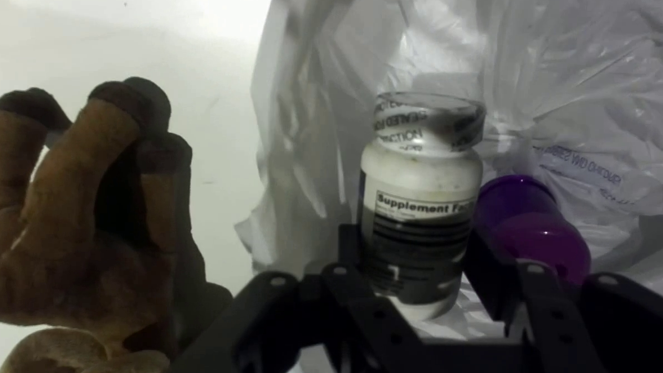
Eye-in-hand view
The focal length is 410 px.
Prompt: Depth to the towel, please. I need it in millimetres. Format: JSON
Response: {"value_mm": null}

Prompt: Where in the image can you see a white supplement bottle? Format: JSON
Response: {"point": [421, 177]}

